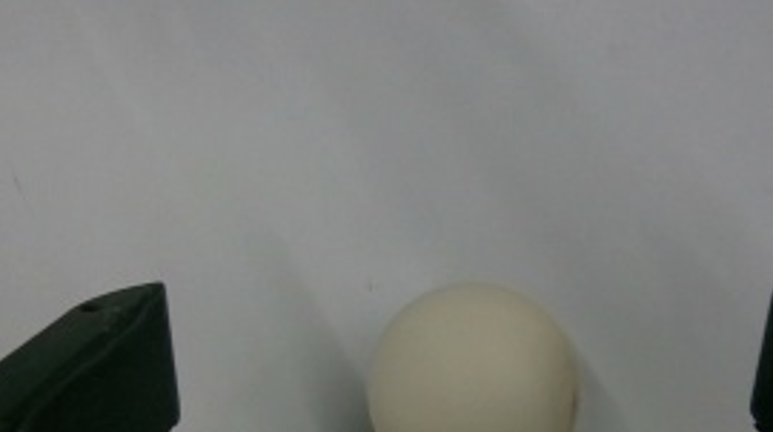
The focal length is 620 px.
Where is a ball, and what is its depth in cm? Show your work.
Pixel: (470, 387)
Edge pixels: (367, 391), (579, 391)
Size in the image = 579 − 367 = 212 px
Physical size ≈ 3.8 cm
Depth = focal length × physical size ÷ size in the image = 620 × 3.8 ÷ 212 = 11.1 cm
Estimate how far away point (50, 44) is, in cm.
16.7
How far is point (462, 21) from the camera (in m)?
0.174
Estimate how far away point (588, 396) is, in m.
0.139
